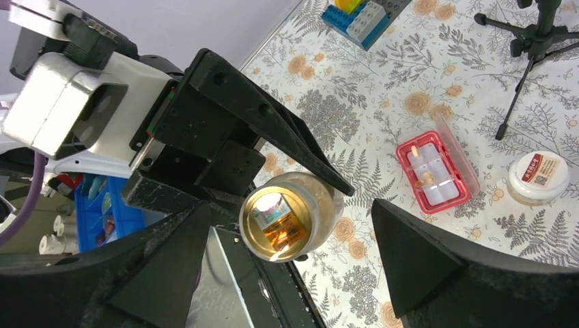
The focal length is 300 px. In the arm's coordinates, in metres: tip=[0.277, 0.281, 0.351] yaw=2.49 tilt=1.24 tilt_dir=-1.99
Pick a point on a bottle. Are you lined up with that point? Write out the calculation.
Bottle: pixel (539, 178)
Spot straight below the gripper: (290, 203)
Error right in the image ≈ 0.129 m
Error up in the image ≈ 0.045 m
Image right, in the arm's axes = (cos(yaw), sin(yaw)) = (cos(2.49), sin(2.49)) = (-0.795, 0.606)
Image up, in the arm's axes = (-sin(yaw), cos(yaw)) = (-0.606, -0.795)
Move = error right · image right + error up · image up = 0.129 · (-0.795, 0.606) + 0.045 · (-0.606, -0.795) = (-0.130, 0.042) m
New position = tip + move = (0.277, 0.281) + (-0.130, 0.042) = (0.147, 0.323) m
Distance to move = √((-0.130)² + 0.042²) = 0.137 m
Lined up (within 0.02 m)? 0.137 ≥ 0.02, so no
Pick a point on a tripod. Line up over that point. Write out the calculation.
Tripod: pixel (537, 37)
Spot straight below the gripper: (290, 203)
Error right in the image ≈ 0.163 m
Error up in the image ≈ 0.217 m
Image right, in the arm's axes = (cos(yaw), sin(yaw)) = (cos(2.49), sin(2.49)) = (-0.795, 0.606)
Image up, in the arm's axes = (-sin(yaw), cos(yaw)) = (-0.606, -0.795)
Move = error right · image right + error up · image up = 0.163 · (-0.795, 0.606) + 0.217 · (-0.606, -0.795) = (-0.261, -0.074) m
New position = tip + move = (0.277, 0.281) + (-0.261, -0.074) = (0.016, 0.207) m
Distance to move = √((-0.261)² + (-0.074)²) = 0.271 m
Lined up to begin with (within 0.02 m)? 0.271 ≥ 0.02, so no
